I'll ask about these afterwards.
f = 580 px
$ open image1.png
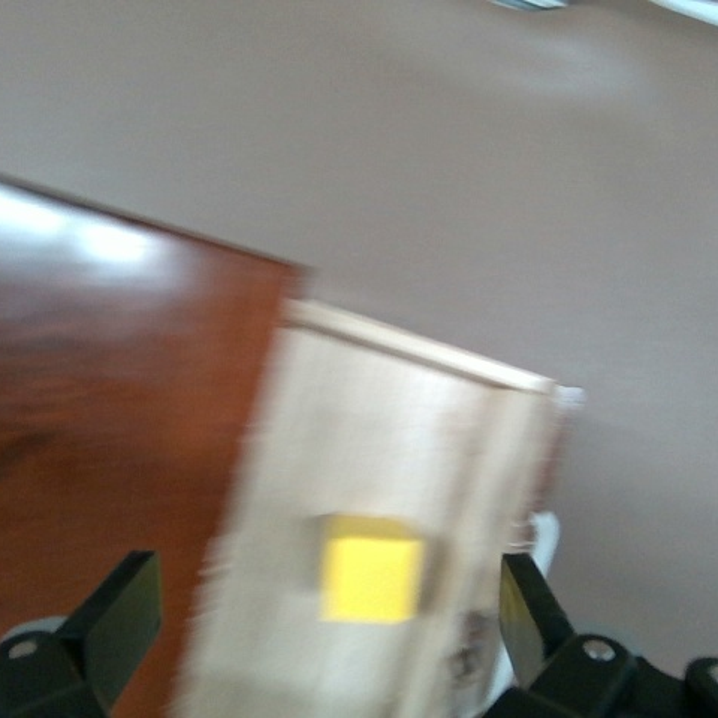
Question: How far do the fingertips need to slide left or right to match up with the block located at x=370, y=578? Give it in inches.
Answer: 0.5 inches right.

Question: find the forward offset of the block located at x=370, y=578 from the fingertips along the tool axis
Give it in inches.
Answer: 7.2 inches.

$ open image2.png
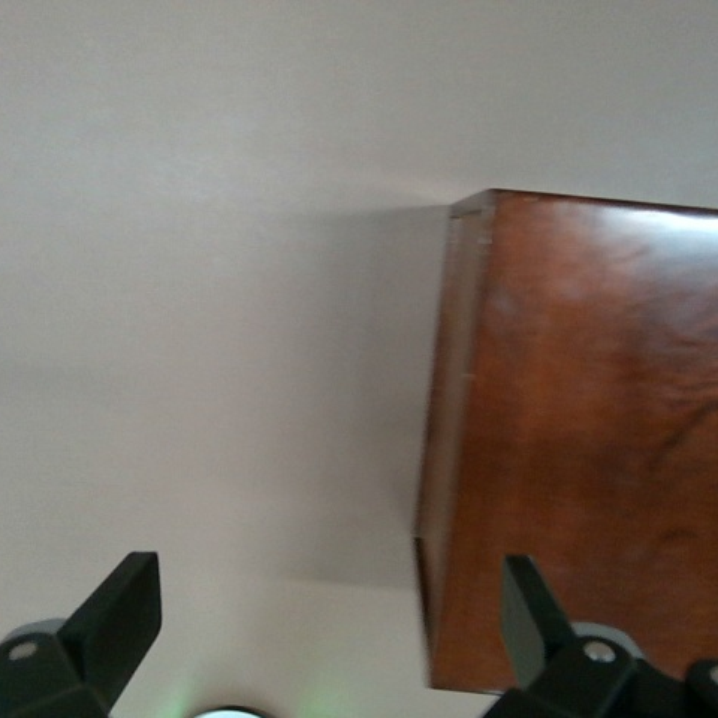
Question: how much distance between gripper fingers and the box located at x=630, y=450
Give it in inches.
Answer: 10.7 inches.

